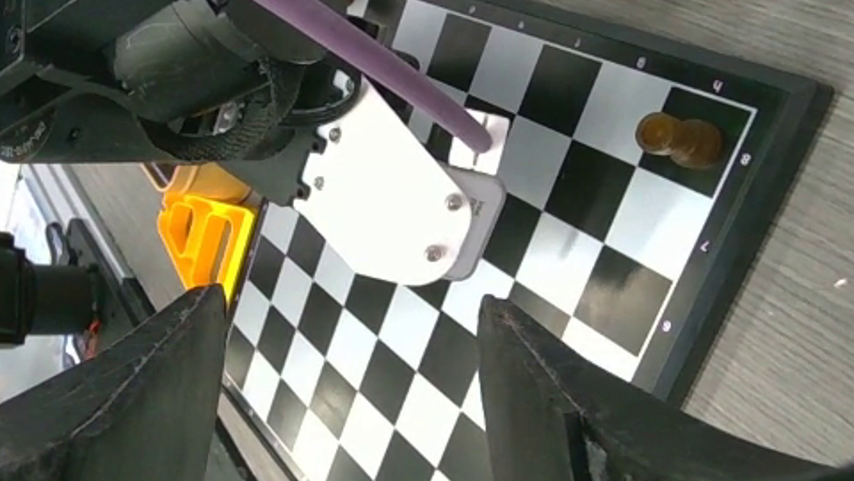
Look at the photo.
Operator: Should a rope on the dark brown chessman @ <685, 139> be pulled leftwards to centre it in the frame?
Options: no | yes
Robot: yes
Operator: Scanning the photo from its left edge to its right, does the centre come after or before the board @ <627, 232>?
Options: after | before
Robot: before
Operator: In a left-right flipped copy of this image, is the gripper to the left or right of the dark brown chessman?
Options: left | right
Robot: right
